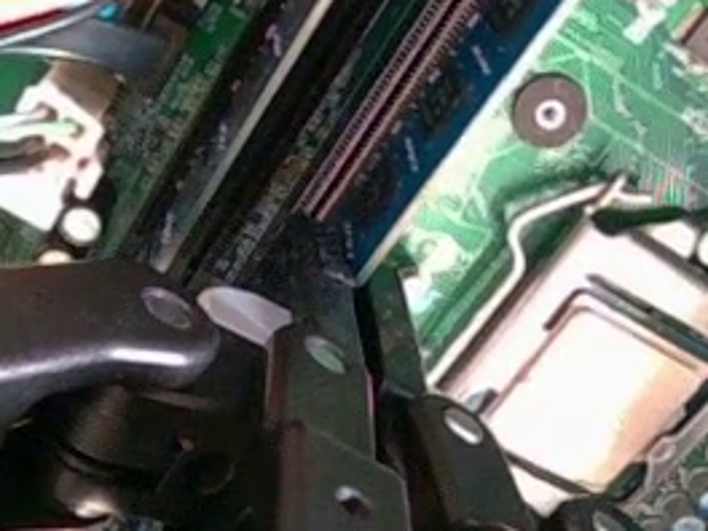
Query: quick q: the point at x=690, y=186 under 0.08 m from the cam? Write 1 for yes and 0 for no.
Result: 0
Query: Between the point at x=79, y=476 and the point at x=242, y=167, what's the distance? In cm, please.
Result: 7.0 cm.
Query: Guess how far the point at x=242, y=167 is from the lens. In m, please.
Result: 0.169 m.
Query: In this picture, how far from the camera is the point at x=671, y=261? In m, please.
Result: 0.187 m.
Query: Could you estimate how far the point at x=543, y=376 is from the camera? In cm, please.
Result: 19.2 cm.
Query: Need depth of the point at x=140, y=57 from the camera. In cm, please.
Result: 13.8 cm.
